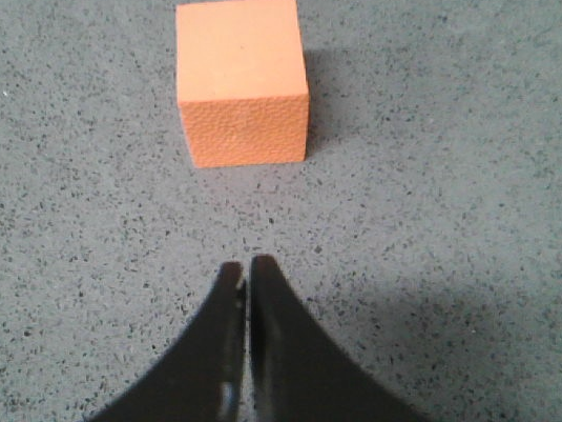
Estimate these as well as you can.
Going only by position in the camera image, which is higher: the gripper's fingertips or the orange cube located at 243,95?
the orange cube located at 243,95

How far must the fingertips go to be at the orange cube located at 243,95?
125 mm

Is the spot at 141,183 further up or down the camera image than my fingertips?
up

